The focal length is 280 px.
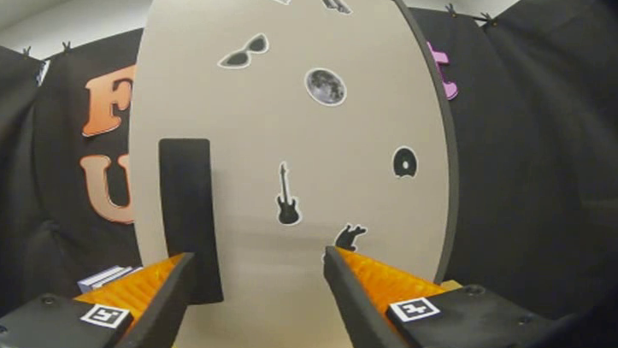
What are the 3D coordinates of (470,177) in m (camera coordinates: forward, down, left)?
(0.858, 0.021, -0.565)

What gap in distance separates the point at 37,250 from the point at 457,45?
185.9cm

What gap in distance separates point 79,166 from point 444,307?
1181mm

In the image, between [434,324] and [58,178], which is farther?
[58,178]

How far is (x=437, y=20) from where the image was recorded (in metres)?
0.85

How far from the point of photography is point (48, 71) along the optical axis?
0.83 metres

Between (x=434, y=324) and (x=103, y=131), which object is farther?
(x=103, y=131)

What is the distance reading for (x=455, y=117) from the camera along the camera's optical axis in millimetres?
854

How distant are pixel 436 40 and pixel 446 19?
15.8 centimetres

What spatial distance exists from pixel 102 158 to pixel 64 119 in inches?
12.23

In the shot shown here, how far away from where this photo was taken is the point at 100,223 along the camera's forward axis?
81.5 cm

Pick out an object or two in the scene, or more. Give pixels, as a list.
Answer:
- tall pale cabinet door (294, 183)
- black rectangular bar handle (189, 217)
- round moon (326, 85)

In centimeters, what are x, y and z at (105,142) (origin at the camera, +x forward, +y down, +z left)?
(82.8, -12.8, 74.1)

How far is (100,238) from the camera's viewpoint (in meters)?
0.81

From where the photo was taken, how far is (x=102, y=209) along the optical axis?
819 mm

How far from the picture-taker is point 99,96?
2.706 ft

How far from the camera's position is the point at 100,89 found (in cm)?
82.5
